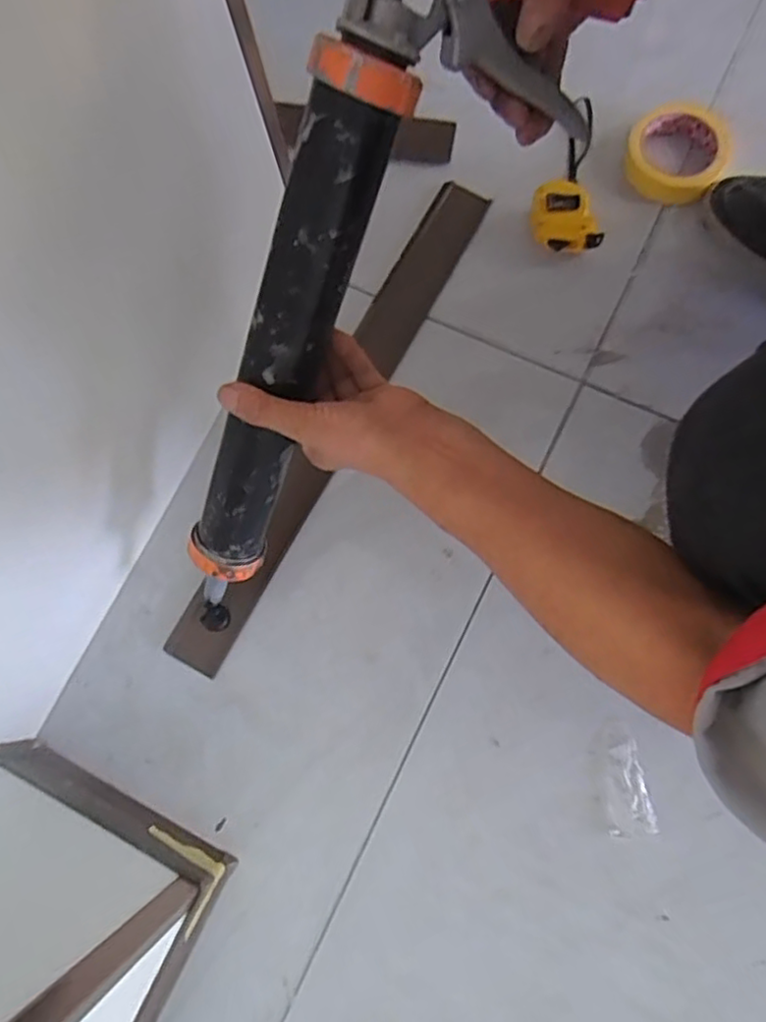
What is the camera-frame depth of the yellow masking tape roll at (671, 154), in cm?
69.2
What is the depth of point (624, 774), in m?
0.562
